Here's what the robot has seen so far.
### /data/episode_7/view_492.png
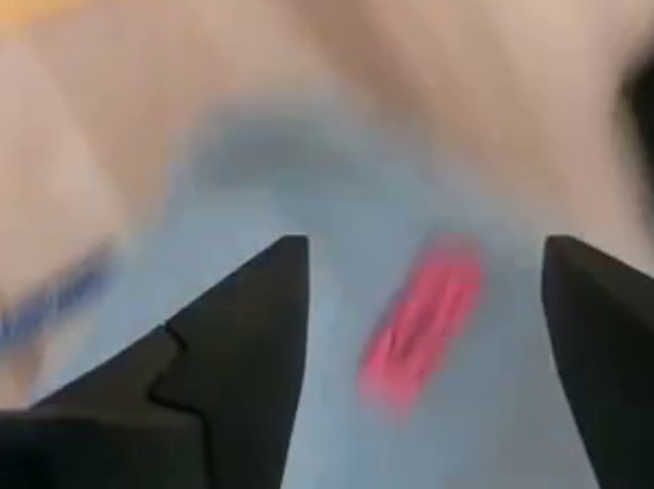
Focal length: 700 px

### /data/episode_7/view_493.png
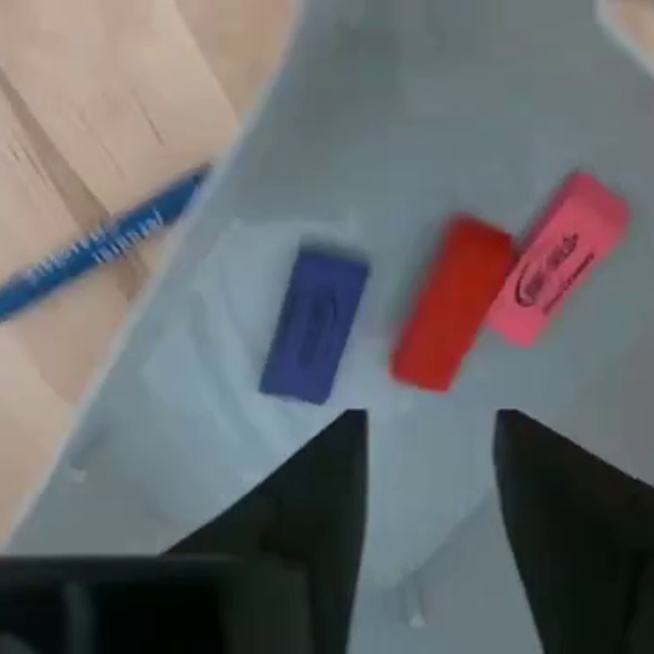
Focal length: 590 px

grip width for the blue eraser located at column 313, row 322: 21 millimetres
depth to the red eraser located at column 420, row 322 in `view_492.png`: 227 millimetres
